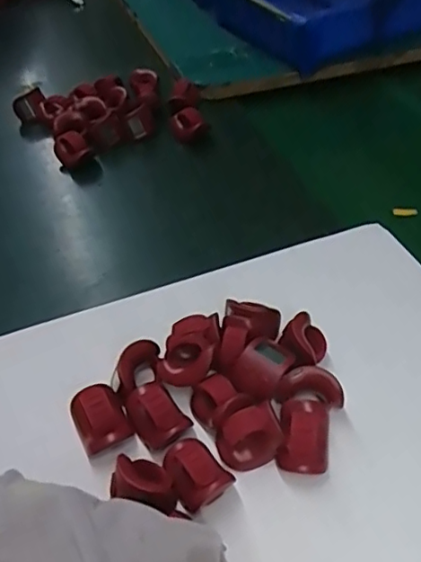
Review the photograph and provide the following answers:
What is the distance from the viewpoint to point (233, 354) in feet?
1.20

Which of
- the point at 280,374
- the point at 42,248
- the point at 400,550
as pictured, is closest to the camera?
the point at 280,374

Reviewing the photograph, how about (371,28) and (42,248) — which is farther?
(371,28)

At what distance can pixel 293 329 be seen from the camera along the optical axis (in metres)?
0.38

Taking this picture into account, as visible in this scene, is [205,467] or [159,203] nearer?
[205,467]

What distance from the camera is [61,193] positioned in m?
0.55

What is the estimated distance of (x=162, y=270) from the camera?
0.48 m

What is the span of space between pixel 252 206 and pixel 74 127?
8.01 inches

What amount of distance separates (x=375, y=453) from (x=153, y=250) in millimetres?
297

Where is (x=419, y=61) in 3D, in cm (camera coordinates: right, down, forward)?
(27.0, -28.3, 71.9)

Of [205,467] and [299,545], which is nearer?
[205,467]

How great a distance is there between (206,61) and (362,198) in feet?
0.83

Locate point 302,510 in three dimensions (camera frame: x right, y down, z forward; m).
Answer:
(0.089, 0.222, 0.557)

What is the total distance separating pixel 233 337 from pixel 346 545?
312 millimetres

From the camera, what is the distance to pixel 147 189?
55.2cm

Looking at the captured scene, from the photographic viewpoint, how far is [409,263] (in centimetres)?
51.0

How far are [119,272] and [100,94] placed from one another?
0.26 m

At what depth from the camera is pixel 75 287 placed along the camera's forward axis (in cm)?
45.1

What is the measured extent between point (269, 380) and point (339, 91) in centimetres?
45.4

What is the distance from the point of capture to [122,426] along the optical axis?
0.35 metres

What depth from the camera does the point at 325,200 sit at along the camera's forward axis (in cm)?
62.6

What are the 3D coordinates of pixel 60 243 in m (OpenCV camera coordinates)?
(-0.128, -0.032, 0.496)

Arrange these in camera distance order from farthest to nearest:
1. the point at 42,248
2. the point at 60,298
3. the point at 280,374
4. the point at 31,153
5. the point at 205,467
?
the point at 31,153
the point at 42,248
the point at 60,298
the point at 280,374
the point at 205,467
